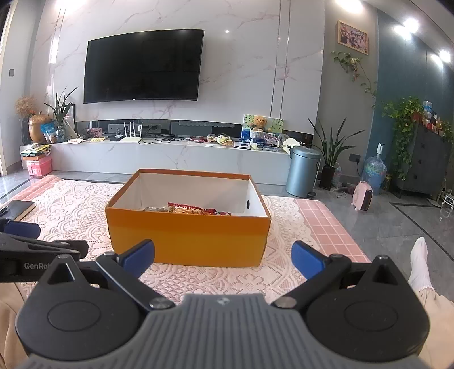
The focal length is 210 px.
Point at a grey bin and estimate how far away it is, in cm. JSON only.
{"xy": [302, 172], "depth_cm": 168.0}
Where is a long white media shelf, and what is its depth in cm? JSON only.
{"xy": [170, 155], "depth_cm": 180.8}
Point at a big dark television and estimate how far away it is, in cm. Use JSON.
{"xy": [143, 65], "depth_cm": 158.6}
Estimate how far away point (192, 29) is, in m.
1.47
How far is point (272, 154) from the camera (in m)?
1.82
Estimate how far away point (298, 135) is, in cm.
202.1
